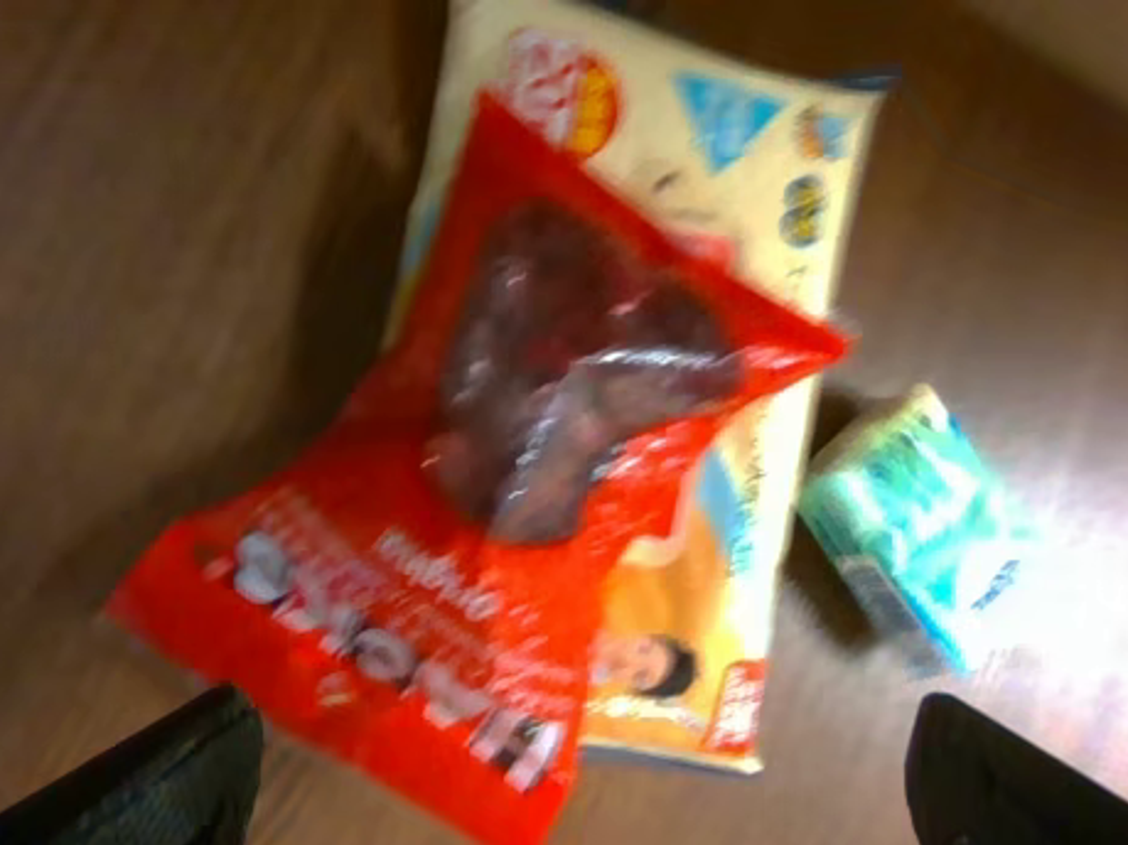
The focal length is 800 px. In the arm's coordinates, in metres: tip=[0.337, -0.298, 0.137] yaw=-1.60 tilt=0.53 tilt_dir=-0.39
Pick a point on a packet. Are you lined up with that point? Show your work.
Packet: pixel (912, 514)
Going straight down, the gripper lands at: (506, 620)
Gap right in the picture ≈ 0.127 m
Gap up in the picture ≈ 0.022 m
Picture right, in the arm's axes = (cos(yaw), sin(yaw)) = (cos(-1.60), sin(-1.60)) = (-0.029, -1.000)
Picture up, in the arm's axes = (-sin(yaw), cos(yaw)) = (1.000, -0.029)
Move = gap right * picture right + gap up * picture up = 0.127 * (-0.029, -1.000) + 0.022 * (1.000, -0.029) = (0.018, -0.128) m
New position = tip + move = (0.337, -0.298) + (0.018, -0.128) = (0.355, -0.426) m
Length of the move = sqrt(0.018^2 + (-0.128)^2) = 0.129 m
Lined up (within 0.02 m)? 0.129 >= 0.02, so no
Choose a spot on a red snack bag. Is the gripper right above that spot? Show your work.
Red snack bag: pixel (377, 593)
Going straight down, the gripper lands at: (506, 620)
Gap right in the picture ≈ -0.027 m
Gap up in the picture ≈ 0.006 m
Picture right, in the arm's axes = (cos(yaw), sin(yaw)) = (cos(-1.60), sin(-1.60)) = (-0.029, -1.000)
Picture up, in the arm's axes = (-sin(yaw), cos(yaw)) = (1.000, -0.029)
Move = gap right * picture right + gap up * picture up = -0.027 * (-0.029, -1.000) + 0.006 * (1.000, -0.029) = (0.007, 0.027) m
New position = tip + move = (0.337, -0.298) + (0.007, 0.027) = (0.344, -0.271) m
Length of the move = sqrt(0.007^2 + 0.027^2) = 0.028 m
Lined up (within 0.02 m)? 0.028 >= 0.02, so no
